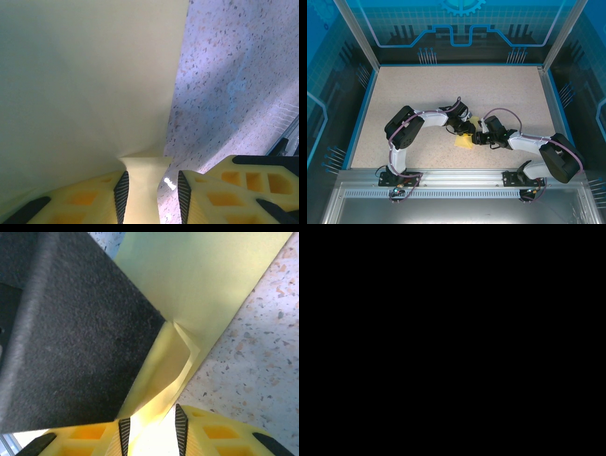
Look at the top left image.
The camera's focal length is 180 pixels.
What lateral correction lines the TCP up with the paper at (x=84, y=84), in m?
0.023 meters to the left.
